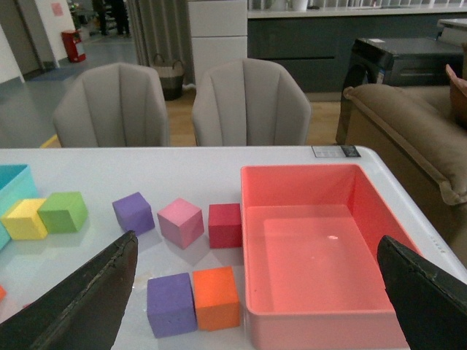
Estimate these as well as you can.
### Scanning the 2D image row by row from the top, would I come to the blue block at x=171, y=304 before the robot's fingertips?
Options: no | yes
no

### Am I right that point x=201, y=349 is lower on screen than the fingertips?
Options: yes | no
yes

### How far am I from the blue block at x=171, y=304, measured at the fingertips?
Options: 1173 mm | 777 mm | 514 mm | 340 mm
340 mm

